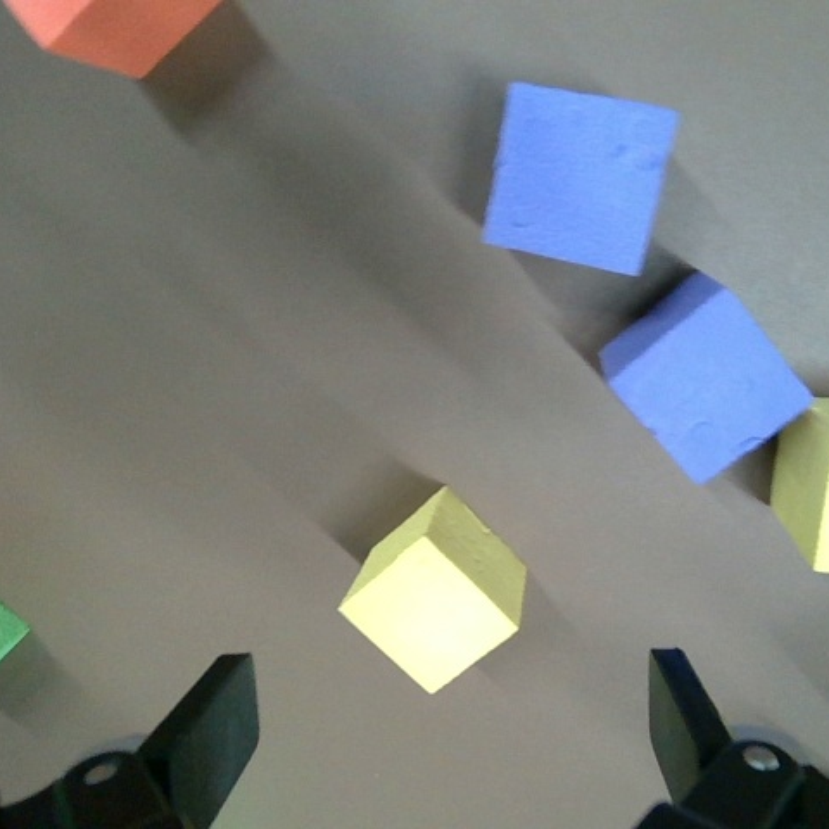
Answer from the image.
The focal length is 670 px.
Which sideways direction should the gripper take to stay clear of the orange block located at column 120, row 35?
Right.
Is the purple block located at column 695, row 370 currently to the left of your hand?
Nope.
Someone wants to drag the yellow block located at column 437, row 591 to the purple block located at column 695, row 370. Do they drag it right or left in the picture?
Right.
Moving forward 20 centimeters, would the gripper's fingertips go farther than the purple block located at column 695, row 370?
Yep.
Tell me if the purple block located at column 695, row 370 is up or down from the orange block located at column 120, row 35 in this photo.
Down.
